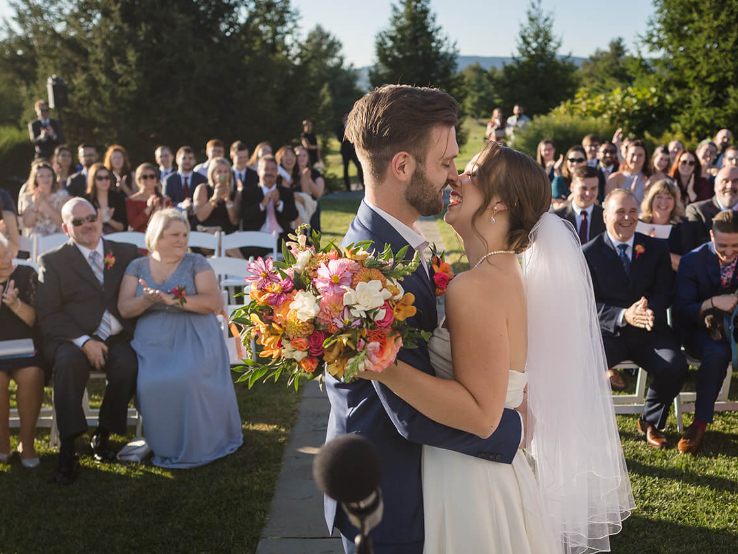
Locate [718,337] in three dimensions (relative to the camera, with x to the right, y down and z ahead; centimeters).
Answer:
(284, 49, 550)

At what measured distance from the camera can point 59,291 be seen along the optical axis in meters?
5.71

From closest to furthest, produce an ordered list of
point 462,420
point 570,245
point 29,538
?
point 462,420 → point 570,245 → point 29,538

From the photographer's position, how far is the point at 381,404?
2.16m

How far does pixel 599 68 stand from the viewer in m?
52.9

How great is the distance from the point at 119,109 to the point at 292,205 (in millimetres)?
17353

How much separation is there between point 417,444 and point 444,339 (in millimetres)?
355

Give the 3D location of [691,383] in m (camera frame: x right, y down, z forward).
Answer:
(3.08, 1.02, 6.47)

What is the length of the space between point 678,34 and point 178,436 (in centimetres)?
2123

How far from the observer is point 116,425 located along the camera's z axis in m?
5.71

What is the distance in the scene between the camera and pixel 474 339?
6.58 ft

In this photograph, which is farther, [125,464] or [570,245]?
[125,464]

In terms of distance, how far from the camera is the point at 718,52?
784 inches

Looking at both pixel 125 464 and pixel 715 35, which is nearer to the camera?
pixel 125 464

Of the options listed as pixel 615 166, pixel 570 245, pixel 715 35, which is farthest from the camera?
pixel 715 35

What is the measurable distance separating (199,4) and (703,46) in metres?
16.9

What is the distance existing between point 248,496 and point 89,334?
1.95 m

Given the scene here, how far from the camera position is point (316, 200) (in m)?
11.2

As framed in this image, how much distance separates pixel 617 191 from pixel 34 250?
6.27m

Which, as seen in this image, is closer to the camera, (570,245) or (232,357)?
(570,245)

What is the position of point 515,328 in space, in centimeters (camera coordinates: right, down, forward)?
(45, 16, 213)

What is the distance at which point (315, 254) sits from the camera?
1.99 metres

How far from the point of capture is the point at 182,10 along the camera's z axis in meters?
25.2
